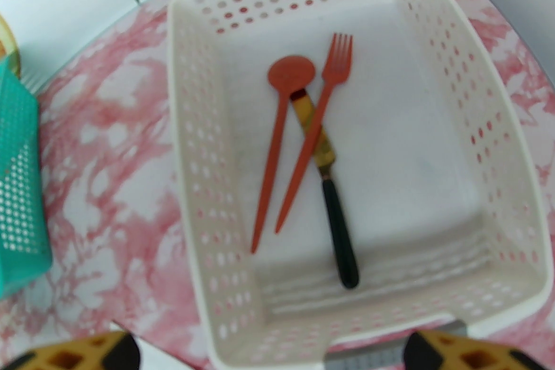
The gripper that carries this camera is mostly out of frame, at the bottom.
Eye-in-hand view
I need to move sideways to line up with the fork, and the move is 5.2 cm right.
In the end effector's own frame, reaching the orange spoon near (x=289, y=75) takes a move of 1.3 cm right, 6.3 cm up and 22.0 cm forward.
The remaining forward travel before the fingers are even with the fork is 21.3 cm.
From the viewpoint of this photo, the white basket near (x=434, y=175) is 22.1 cm away.
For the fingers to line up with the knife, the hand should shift 2.4 cm right.
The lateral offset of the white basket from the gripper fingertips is 12.4 cm right.
